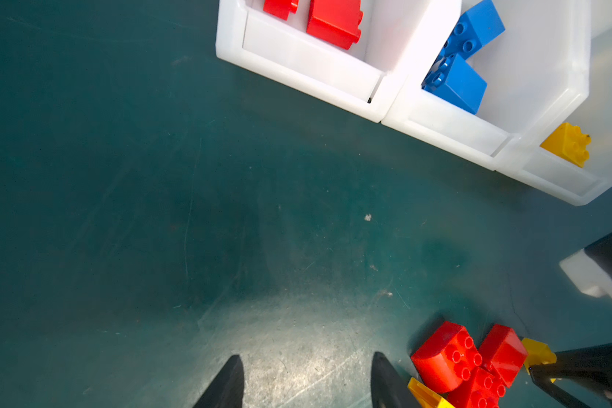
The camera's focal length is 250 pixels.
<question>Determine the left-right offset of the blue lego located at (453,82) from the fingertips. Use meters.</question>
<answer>Estimate: 0.116 m right.</answer>
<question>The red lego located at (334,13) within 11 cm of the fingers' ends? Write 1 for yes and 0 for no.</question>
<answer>0</answer>
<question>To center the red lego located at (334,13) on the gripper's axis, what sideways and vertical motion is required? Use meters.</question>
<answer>It's 0.020 m right and 0.128 m up in the gripper's frame.</answer>
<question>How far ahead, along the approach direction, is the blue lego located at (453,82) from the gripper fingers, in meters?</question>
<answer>The blue lego located at (453,82): 0.155 m.</answer>
